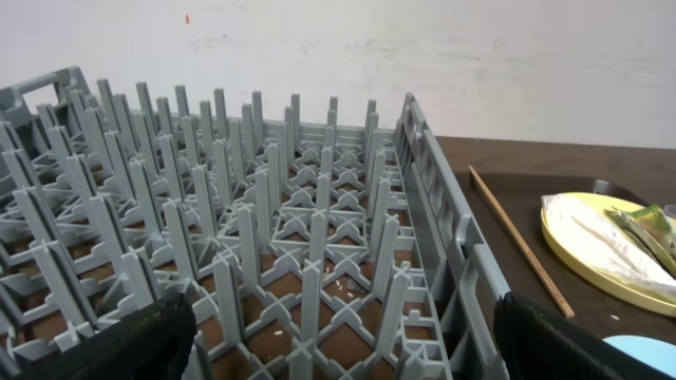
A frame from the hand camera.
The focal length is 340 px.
how far do the fingers have to go forward to get to the grey rack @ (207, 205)

20.2 centimeters

The grey rack left of the gripper? Answer yes or no.

Yes

How far am I from the yellow plate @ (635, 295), measured at the fingertips?

34.5 centimeters

